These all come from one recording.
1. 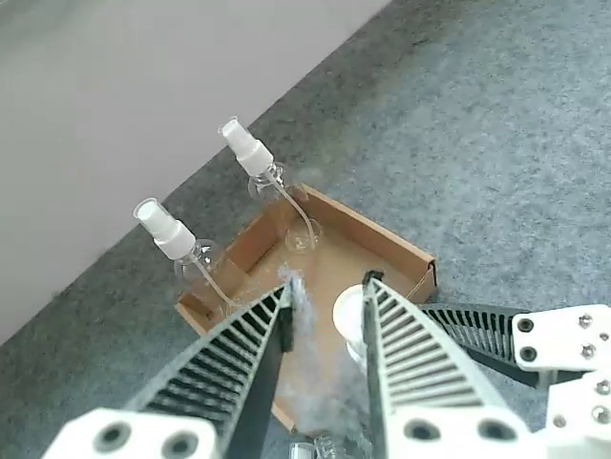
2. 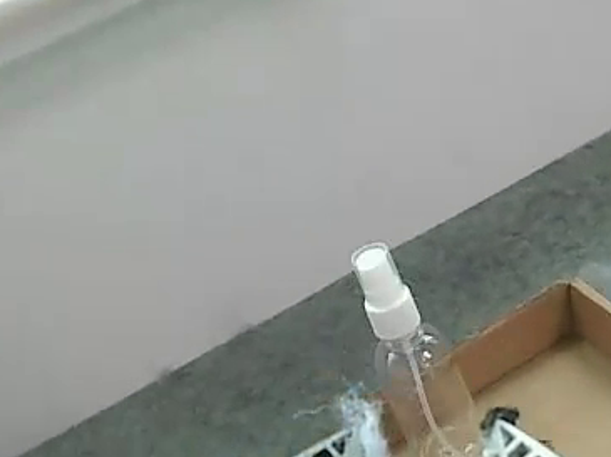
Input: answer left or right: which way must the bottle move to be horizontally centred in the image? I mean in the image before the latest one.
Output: right
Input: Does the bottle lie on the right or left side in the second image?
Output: right
